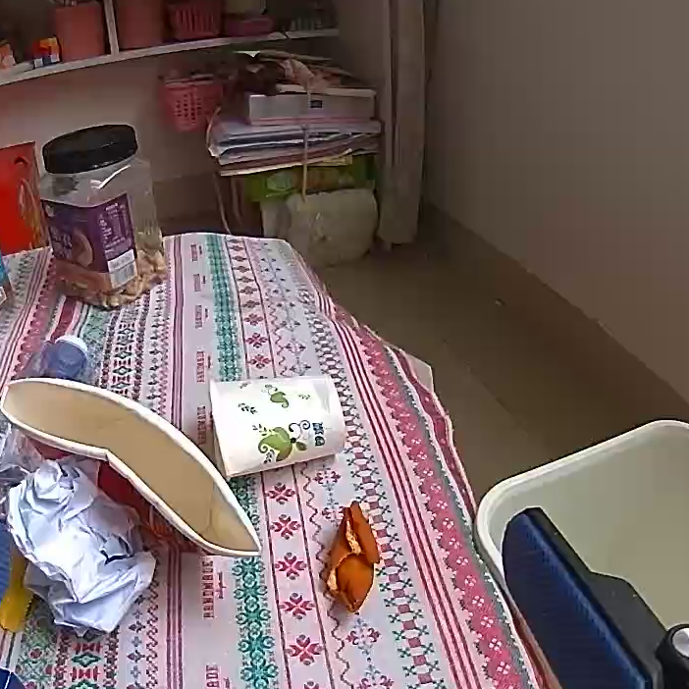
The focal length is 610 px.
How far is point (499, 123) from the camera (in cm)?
95.7
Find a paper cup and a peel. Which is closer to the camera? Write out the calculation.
Paper cup: at (276, 424), depth ~ 37.8 cm
Peel: at (347, 557), depth ~ 32.8 cm
Compare the depths: 32.8 < 37.8
Closer to the camera: peel
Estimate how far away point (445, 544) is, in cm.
34.0
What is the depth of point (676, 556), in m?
0.40
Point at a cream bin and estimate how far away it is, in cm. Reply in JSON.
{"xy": [663, 544], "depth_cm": 41.7}
